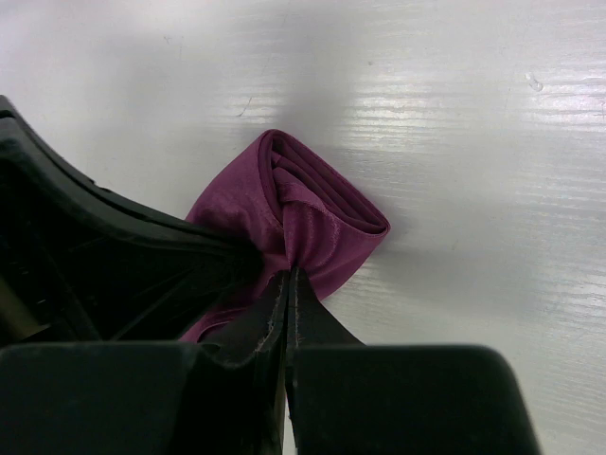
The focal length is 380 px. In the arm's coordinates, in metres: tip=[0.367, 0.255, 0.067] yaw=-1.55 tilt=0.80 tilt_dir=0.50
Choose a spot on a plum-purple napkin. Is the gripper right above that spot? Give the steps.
Plum-purple napkin: pixel (313, 223)
Spot straight below the gripper: (326, 257)
Gap right in the image ≈ 0.007 m, ignoring height (the point only appears left of the landing spot because of the viewpoint)
Gap up in the image ≈ 0.022 m
Image right, in the arm's axes = (cos(yaw), sin(yaw)) = (cos(-1.55), sin(-1.55)) = (0.021, -1.000)
Image up, in the arm's axes = (-sin(yaw), cos(yaw)) = (1.000, 0.021)
Move = gap right · image right + gap up · image up = 0.007 · (0.021, -1.000) + 0.022 · (1.000, 0.021) = (0.022, -0.007) m
New position = tip + move = (0.367, 0.255) + (0.022, -0.007) = (0.389, 0.248) m
Distance to move = √(0.022² + (-0.007)²) = 0.023 m
Lined up (within 0.02 m)? 0.023 ≥ 0.02, so no
